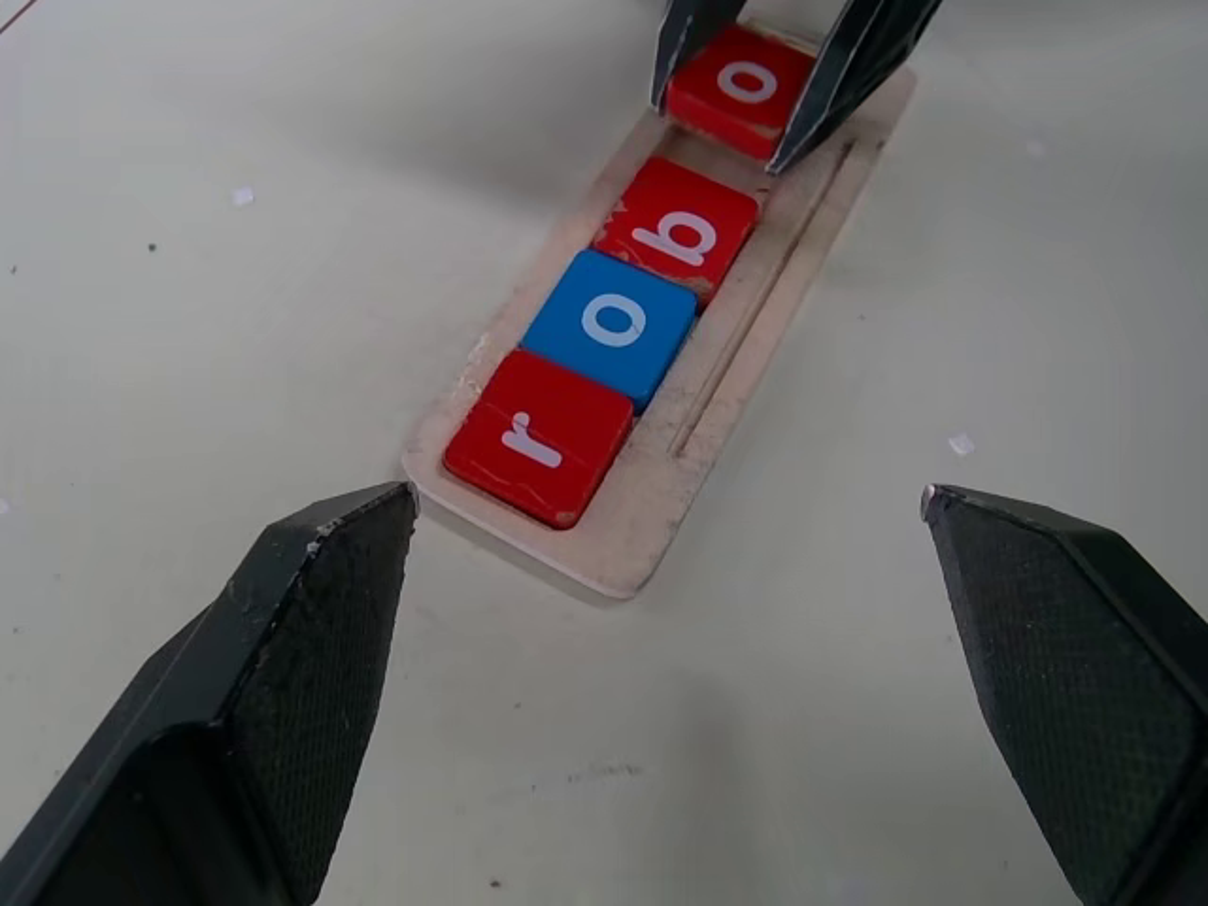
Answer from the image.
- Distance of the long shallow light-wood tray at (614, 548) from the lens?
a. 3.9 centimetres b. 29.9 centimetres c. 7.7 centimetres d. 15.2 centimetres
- d.
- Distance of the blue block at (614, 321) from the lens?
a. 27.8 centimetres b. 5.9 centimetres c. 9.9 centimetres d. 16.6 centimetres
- d.
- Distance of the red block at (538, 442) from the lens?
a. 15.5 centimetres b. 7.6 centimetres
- a.
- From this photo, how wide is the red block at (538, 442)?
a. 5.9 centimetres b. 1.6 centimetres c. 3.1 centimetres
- c.
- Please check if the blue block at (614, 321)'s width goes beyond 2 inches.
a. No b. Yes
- a.
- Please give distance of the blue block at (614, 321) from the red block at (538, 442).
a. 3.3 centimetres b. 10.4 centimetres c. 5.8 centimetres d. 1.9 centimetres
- a.
